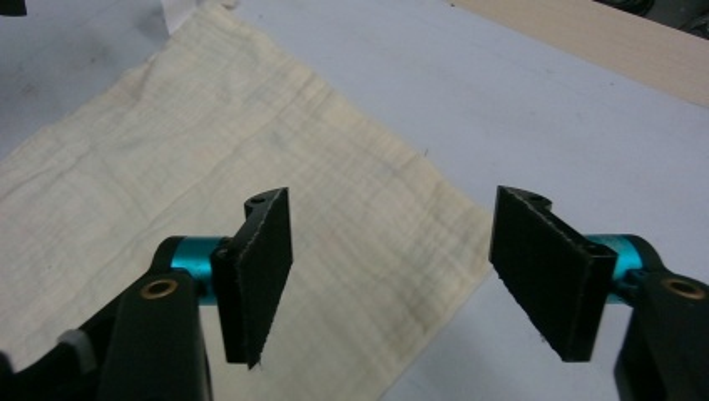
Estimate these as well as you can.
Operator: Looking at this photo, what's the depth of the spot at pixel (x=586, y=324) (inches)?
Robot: Somewhere near 2.8in.
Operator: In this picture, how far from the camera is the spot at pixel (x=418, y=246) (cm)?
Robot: That's 17.9cm.
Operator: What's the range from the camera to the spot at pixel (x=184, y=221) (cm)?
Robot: Depth: 20.7cm.
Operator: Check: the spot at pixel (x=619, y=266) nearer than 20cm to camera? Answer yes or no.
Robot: Yes
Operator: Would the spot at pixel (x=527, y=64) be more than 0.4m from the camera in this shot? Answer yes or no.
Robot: No
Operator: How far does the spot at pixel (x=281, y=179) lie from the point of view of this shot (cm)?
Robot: Around 20.9cm.
